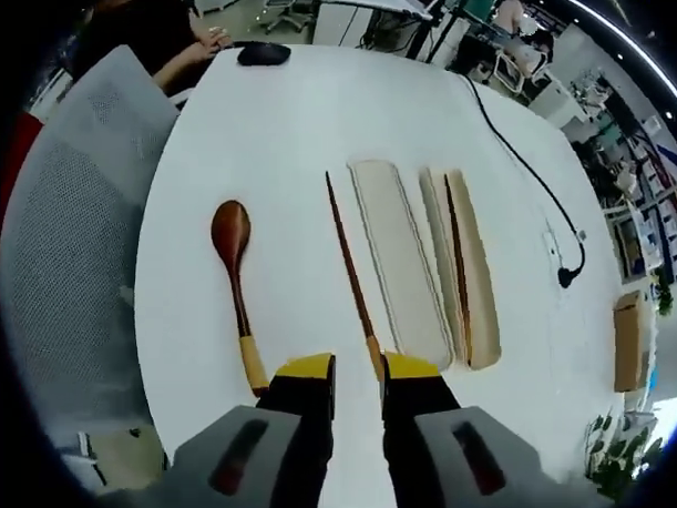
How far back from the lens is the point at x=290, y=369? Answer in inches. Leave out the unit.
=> 3.5
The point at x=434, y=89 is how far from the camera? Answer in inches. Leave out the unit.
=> 13.9
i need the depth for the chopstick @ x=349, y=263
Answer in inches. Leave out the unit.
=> 8.6
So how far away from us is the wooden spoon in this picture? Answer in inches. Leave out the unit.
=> 7.6
